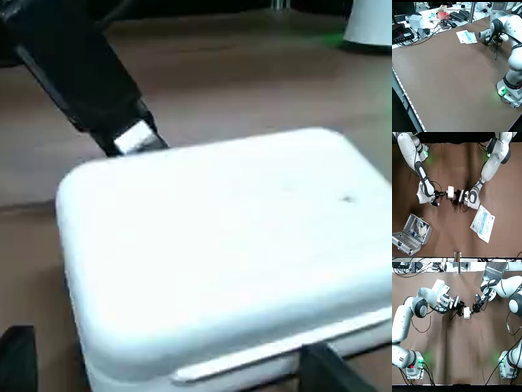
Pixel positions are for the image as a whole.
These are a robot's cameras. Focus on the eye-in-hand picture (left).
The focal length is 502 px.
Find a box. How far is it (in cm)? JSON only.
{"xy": [244, 252], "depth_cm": 13.9}
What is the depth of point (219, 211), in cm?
15.0
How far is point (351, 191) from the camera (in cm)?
15.8
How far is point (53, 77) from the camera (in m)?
0.197
